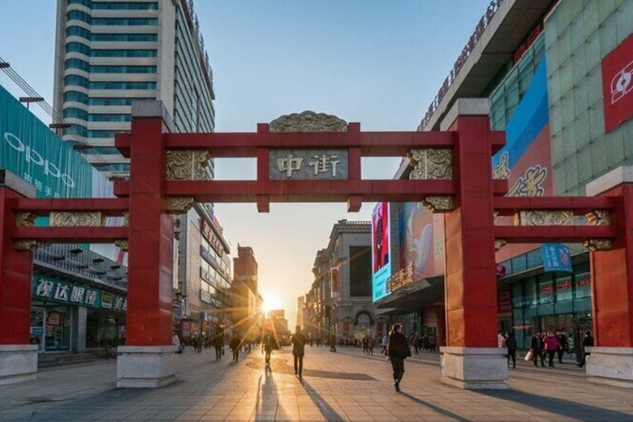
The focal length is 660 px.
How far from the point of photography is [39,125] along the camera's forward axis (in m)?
32.0

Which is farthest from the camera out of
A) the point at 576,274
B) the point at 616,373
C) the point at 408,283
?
the point at 408,283

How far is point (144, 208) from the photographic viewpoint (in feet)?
58.0

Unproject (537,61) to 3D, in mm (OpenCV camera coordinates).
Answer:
(10706, -7229, 31874)

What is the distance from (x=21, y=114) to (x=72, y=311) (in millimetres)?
10475

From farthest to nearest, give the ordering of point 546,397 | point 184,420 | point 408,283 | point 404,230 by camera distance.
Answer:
1. point 404,230
2. point 408,283
3. point 546,397
4. point 184,420

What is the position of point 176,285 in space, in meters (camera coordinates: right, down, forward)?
(-13.76, 7.30, 64.60)

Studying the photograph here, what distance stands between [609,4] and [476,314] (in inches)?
576

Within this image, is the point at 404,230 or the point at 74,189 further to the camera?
the point at 404,230

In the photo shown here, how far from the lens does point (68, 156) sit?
35.9 meters

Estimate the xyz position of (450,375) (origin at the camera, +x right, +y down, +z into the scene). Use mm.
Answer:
(3491, 4282, 17155)

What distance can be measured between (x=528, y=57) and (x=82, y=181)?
25487 mm

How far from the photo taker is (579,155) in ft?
86.3

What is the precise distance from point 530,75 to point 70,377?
2497 cm

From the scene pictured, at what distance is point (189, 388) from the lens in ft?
54.0

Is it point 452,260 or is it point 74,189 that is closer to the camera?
point 452,260

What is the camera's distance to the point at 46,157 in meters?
33.0

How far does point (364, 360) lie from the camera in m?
33.6

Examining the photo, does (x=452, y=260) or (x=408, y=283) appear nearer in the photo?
(x=452, y=260)

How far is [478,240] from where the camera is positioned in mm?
17092

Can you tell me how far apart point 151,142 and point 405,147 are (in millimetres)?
6962

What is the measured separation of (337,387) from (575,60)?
1810 centimetres

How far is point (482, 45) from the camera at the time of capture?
36.0 metres
